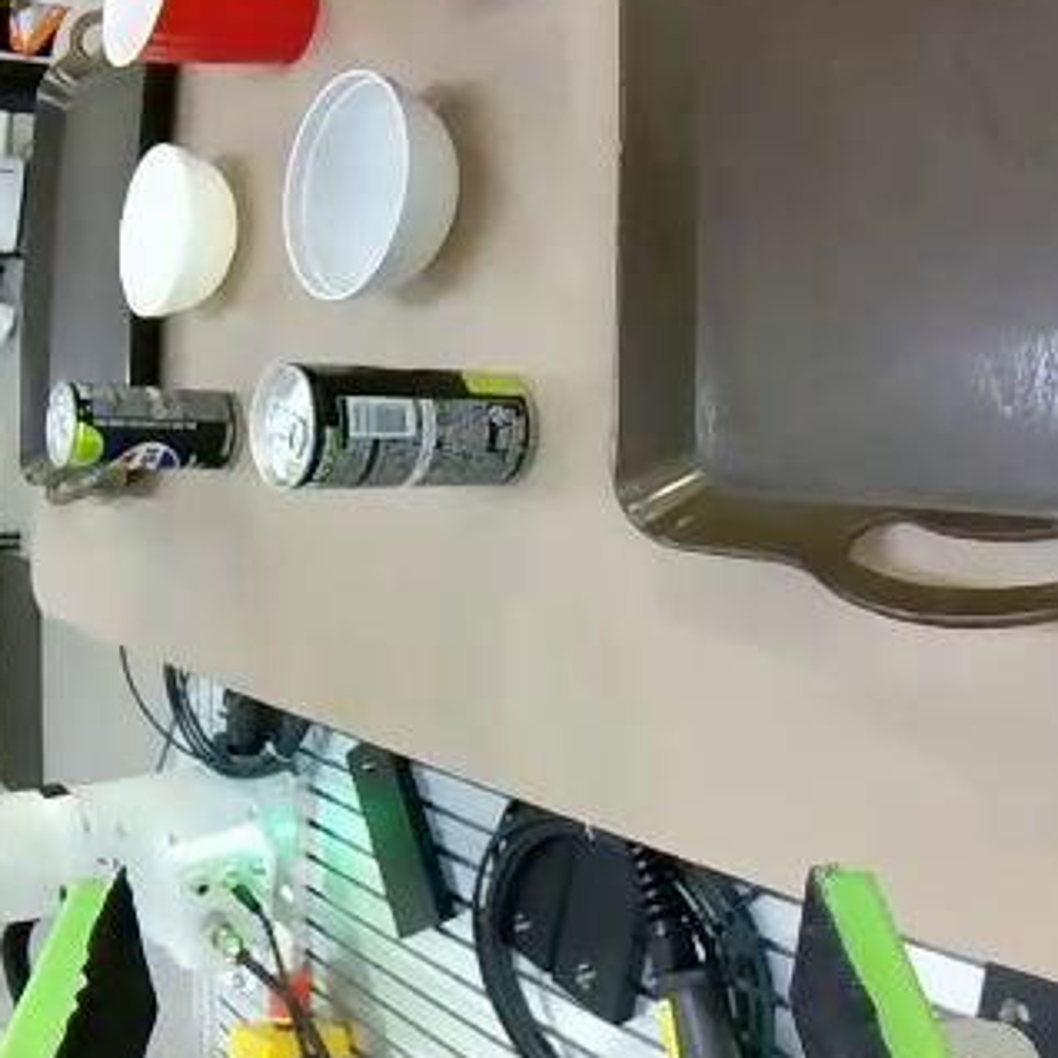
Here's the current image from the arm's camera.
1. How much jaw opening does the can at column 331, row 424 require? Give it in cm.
Roughly 4.7 centimeters.
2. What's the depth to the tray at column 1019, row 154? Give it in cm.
Estimated at 33.2 centimeters.
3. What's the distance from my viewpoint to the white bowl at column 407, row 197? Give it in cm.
It's 52.3 centimeters away.
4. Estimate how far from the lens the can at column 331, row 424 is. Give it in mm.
Estimated at 463 millimeters.
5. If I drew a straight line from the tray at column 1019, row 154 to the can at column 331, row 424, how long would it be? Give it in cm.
That's roughly 26.9 centimeters.
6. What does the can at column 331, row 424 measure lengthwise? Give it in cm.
Best guess, 12.0 centimeters.
